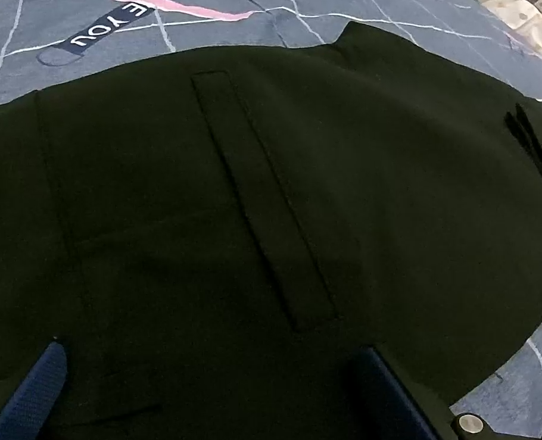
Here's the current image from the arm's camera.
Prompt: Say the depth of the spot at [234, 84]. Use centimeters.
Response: 15.6 centimeters, roughly.

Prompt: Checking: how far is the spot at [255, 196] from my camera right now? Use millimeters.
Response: It's 136 millimeters away.

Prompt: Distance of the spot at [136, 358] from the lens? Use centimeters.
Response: 10.1 centimeters.

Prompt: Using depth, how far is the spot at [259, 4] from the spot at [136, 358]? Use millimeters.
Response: roughly 306 millimeters

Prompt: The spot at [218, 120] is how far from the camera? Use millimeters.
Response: Its depth is about 146 millimeters.

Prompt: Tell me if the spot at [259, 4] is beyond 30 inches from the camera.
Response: no

